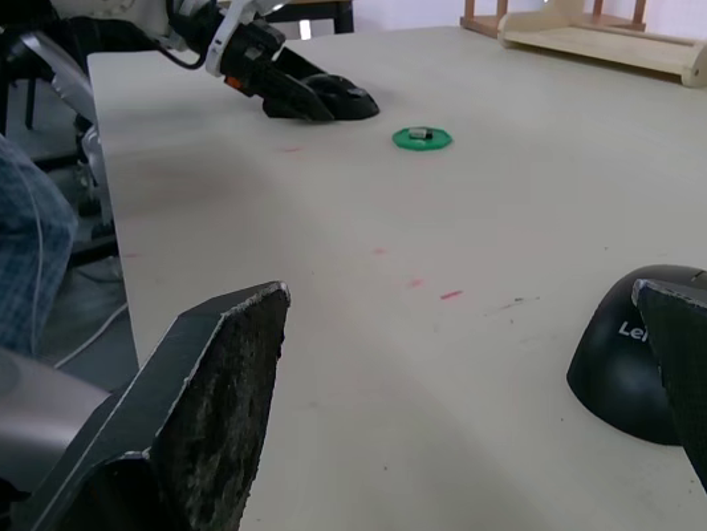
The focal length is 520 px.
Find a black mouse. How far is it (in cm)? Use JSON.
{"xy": [349, 102], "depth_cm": 46.8}
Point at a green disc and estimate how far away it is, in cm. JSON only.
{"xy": [417, 138], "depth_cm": 42.5}
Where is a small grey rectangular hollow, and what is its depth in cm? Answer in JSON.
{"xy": [195, 393], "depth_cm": 6.4}
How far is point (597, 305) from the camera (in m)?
0.240
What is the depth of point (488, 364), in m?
0.207
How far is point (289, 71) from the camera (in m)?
0.483
